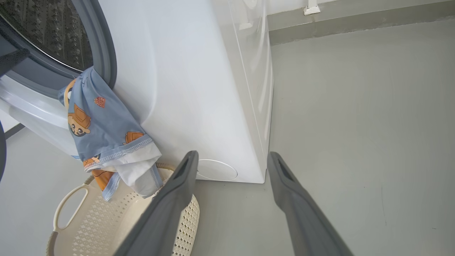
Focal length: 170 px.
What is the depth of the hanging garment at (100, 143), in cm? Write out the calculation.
Actual size ≈ 11.9 cm
Opposite edges: (79, 158), (136, 120)
Size in the image = √((136 − 79)² + (158 − 120)²) = 69 px
Distance from the camera = focal length × actual size / size in the image = 170 × 11.9 / 69 = 29.3 cm
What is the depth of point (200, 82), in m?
0.205
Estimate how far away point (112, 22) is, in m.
0.188
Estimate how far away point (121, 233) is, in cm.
43.4
